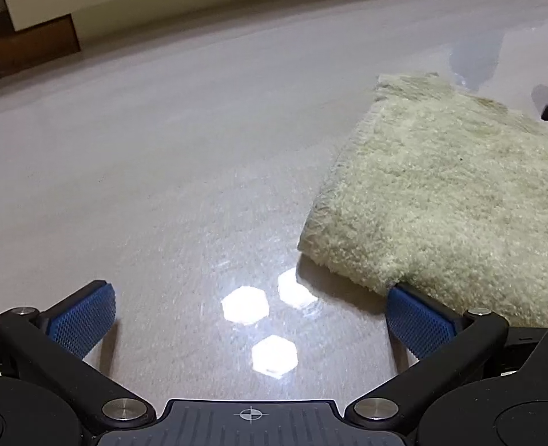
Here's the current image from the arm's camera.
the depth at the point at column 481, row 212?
Around 16.5 centimeters.
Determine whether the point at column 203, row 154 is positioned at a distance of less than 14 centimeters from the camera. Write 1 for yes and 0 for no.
0
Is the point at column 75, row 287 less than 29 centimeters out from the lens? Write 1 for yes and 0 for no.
1
